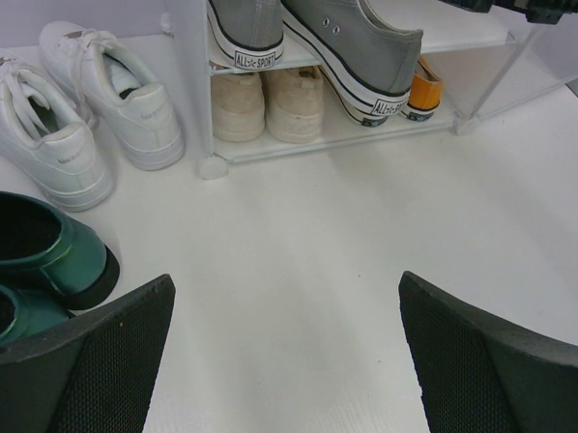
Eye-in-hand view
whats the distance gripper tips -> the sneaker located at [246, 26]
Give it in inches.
Approximately 11.4 inches.

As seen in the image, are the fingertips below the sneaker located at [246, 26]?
Yes.

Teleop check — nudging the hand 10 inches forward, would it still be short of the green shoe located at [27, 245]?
No

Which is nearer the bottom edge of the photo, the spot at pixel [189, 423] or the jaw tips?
The spot at pixel [189, 423] is nearer the bottom of the photo than the jaw tips.

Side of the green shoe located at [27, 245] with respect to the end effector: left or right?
Hmm, left.

